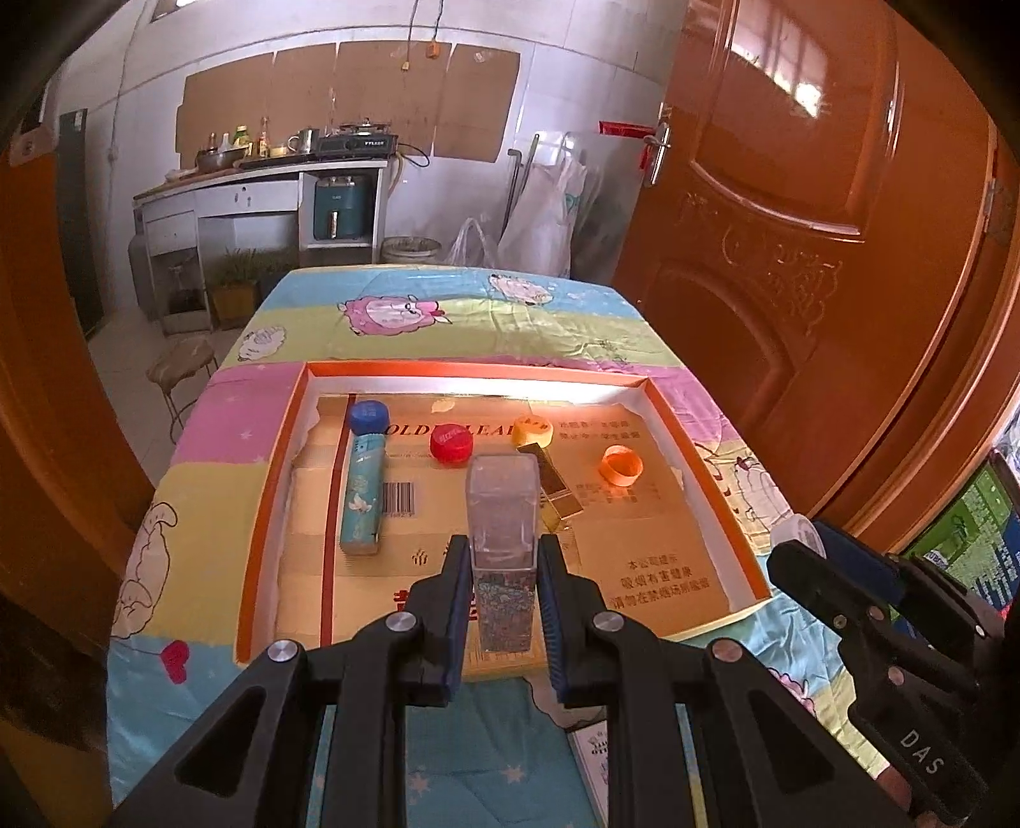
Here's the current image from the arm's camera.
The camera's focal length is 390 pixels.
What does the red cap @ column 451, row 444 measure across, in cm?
approximately 2.9 centimetres

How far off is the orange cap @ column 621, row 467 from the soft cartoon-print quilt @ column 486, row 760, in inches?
approximately 8.6 inches

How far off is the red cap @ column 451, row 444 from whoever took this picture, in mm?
approximately 262 millimetres

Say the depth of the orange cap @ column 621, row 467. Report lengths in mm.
approximately 286 millimetres

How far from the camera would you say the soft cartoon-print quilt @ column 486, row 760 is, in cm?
approximately 14.1 centimetres

